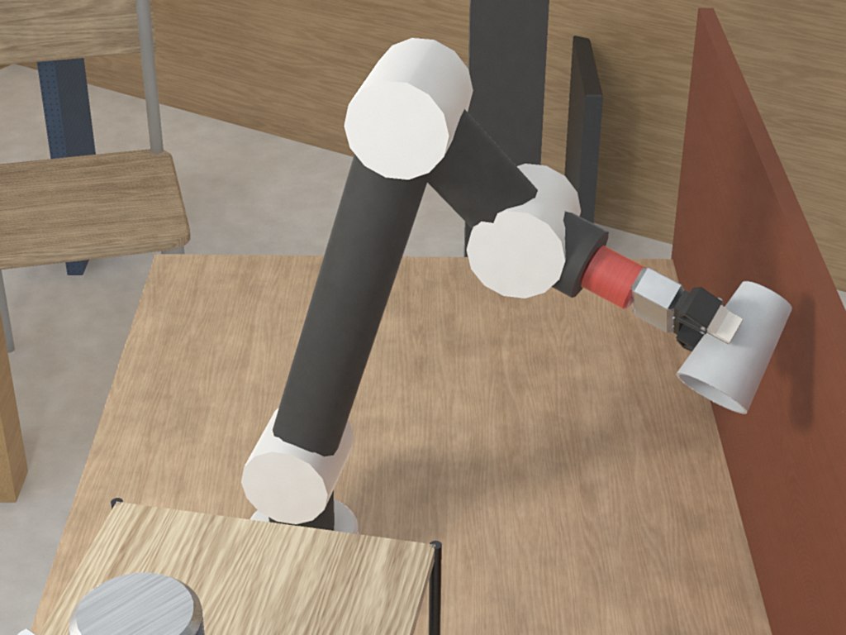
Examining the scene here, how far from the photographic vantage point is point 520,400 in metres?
1.83

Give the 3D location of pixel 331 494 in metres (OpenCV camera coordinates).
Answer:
(-0.095, 0.184, 1.538)

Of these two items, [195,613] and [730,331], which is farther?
[730,331]

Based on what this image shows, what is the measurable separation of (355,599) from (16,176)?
239.5 centimetres

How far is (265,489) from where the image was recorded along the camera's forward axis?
1.49 m

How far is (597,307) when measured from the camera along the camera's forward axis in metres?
2.02

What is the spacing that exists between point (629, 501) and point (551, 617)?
212mm

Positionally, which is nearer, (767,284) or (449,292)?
(767,284)

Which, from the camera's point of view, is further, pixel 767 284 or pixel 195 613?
pixel 767 284

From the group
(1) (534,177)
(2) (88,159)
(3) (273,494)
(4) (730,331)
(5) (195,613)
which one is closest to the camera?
(5) (195,613)

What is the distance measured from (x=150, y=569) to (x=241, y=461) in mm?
775

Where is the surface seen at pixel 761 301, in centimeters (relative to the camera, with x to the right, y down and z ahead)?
(29.9, -1.4, 131.0)

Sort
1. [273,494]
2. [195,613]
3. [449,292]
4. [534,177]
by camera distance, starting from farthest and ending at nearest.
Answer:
[449,292], [273,494], [534,177], [195,613]

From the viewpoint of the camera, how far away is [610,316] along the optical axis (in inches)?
78.62

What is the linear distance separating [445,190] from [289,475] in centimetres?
35.0

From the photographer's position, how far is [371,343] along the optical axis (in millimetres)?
1418

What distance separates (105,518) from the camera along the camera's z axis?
163.6 cm

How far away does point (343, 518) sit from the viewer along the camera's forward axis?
1.58 metres

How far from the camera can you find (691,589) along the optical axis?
1.54 m

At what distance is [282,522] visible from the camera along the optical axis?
1.53m

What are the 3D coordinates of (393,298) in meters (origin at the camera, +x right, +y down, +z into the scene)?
(-0.040, -0.027, 2.034)

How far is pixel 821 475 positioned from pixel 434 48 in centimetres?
50.6

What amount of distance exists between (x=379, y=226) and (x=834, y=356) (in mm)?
411
